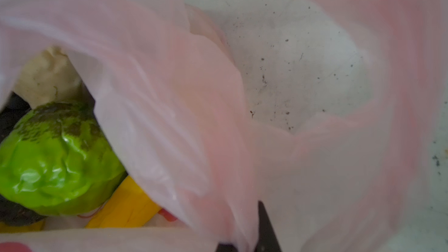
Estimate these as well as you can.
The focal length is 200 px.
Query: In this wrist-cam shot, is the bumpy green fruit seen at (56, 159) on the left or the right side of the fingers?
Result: left
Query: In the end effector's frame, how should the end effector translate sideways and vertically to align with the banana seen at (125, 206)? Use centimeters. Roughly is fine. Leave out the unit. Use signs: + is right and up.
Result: -8, -3
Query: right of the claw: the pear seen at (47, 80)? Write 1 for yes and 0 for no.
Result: 0
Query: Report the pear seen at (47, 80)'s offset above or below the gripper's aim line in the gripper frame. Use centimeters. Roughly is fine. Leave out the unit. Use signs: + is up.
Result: 3
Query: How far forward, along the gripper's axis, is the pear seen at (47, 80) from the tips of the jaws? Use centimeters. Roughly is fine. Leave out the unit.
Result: 7
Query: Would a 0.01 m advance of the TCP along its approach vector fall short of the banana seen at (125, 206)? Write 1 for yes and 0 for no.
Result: 1
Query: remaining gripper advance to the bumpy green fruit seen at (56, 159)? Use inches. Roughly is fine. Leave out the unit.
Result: 1
